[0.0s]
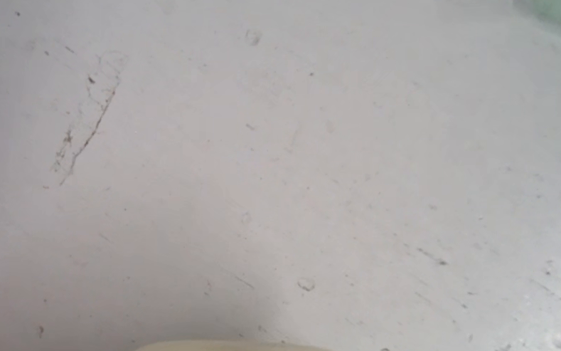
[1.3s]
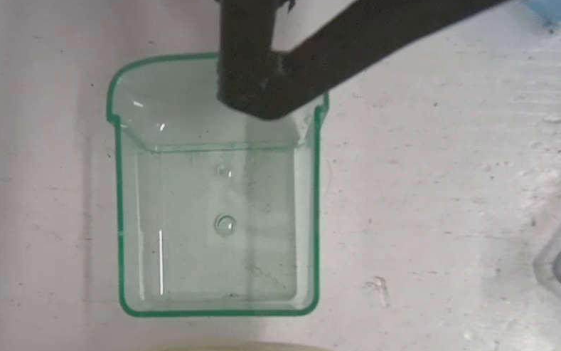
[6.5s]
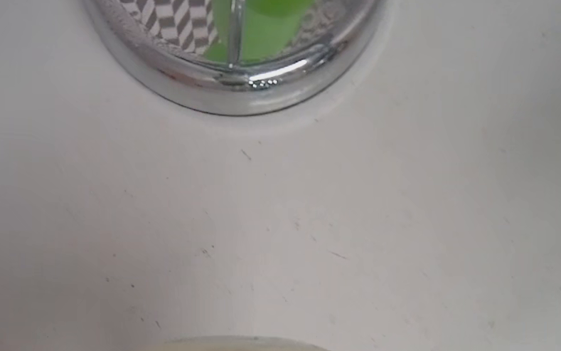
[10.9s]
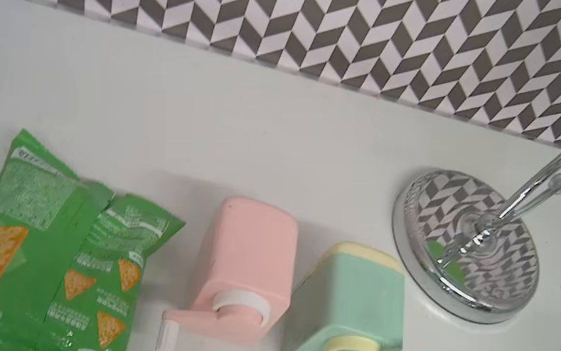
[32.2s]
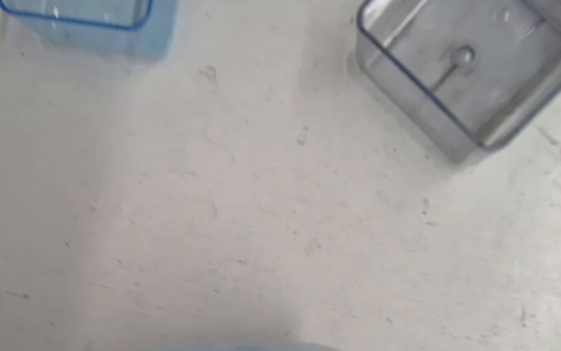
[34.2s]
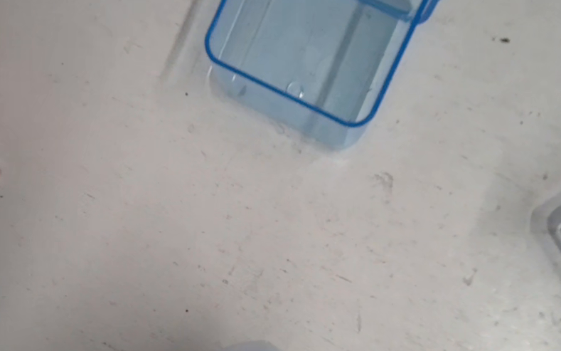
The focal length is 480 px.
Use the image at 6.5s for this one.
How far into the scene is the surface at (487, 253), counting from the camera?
It's about 242mm away.
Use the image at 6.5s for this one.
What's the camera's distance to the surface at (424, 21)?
Around 269mm.
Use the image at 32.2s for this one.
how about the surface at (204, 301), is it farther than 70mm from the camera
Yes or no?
yes
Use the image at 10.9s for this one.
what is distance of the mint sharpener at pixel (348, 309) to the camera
About 298mm.
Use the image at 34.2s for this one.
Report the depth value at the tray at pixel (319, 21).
174mm or so.
